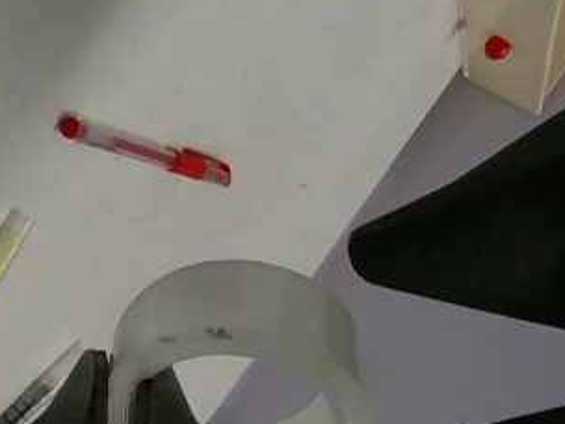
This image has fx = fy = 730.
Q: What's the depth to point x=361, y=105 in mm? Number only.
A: 543
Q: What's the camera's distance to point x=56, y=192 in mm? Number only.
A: 291
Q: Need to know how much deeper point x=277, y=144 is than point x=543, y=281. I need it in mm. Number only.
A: 263
